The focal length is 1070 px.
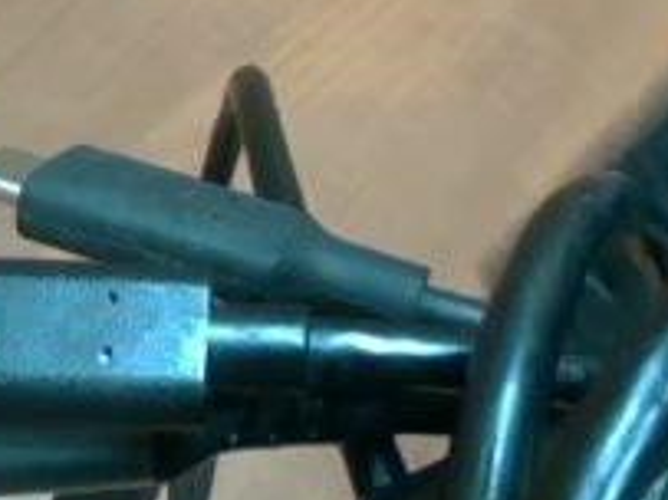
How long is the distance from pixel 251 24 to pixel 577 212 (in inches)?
17.11

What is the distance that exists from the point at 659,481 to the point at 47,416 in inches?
1.79

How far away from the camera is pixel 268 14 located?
515 mm

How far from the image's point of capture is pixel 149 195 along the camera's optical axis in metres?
0.10

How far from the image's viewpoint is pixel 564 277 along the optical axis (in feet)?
0.27

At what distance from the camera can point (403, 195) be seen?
0.48 m

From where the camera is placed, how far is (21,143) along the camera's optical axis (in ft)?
1.41

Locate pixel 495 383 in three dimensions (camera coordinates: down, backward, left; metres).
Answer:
(0.010, -0.078, -0.012)

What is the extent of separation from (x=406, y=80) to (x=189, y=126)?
11.7 cm

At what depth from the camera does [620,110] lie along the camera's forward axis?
562mm

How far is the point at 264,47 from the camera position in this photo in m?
0.50

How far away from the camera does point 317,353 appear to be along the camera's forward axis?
3.41 inches

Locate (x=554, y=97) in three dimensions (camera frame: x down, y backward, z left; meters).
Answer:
(-0.079, -0.550, -0.115)

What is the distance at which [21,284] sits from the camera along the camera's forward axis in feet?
0.28

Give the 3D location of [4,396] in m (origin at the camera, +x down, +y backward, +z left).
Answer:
(0.011, -0.082, 0.024)

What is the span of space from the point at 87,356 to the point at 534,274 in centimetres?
3.5
